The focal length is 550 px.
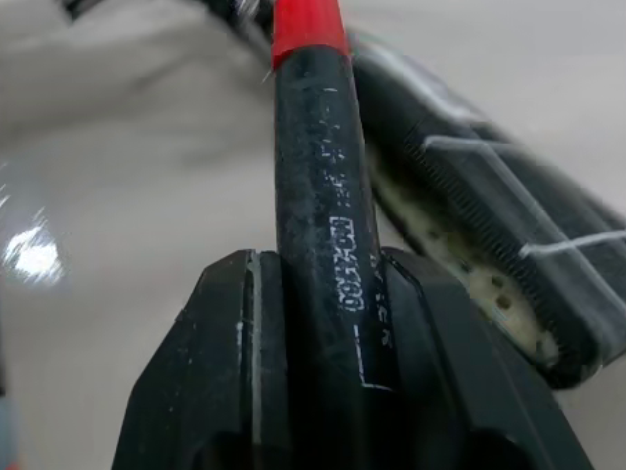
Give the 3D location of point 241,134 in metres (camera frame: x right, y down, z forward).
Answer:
(-0.036, -0.051, 0.272)

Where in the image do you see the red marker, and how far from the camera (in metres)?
(321,155), 0.100 metres

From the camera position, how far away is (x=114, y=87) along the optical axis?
11.90 inches

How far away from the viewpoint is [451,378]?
0.063 metres

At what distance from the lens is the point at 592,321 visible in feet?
0.519

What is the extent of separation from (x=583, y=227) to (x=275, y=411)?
15.4cm

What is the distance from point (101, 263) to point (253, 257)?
17.5 cm

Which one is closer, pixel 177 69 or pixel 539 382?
pixel 539 382

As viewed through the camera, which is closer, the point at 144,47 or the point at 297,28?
the point at 297,28

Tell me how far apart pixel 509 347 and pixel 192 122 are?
24.0 centimetres

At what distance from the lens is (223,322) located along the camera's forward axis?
0.070m

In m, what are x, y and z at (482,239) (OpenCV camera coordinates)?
(0.055, 0.001, 0.185)

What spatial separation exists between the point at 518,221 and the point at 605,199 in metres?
0.076

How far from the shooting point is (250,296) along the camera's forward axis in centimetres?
7.5

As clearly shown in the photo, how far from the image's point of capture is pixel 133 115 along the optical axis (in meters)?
0.287

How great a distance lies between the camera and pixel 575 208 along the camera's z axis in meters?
0.189

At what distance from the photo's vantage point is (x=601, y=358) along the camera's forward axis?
0.514 feet
